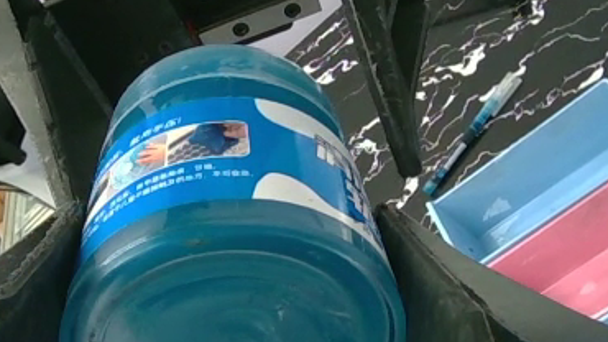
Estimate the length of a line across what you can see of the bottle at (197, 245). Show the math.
Actual span ≈ 5.8 cm
Edges: (86, 220), (399, 292)
Apparent span = √((399 − 86)² + (292 − 220)²) = 321 px
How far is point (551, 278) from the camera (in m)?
0.49
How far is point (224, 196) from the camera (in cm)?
10.8
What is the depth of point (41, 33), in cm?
19.9
